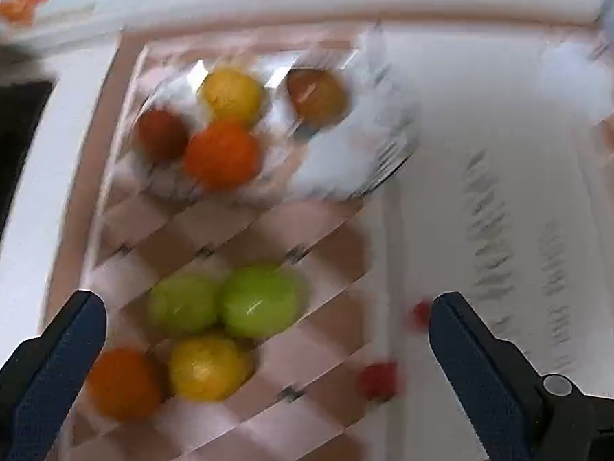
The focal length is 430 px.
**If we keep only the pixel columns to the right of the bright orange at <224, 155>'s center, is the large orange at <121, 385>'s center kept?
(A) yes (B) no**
(B) no

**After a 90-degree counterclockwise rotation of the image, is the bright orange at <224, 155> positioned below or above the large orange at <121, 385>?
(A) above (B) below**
(A) above

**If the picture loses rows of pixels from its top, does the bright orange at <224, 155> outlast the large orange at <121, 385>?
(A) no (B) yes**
(A) no

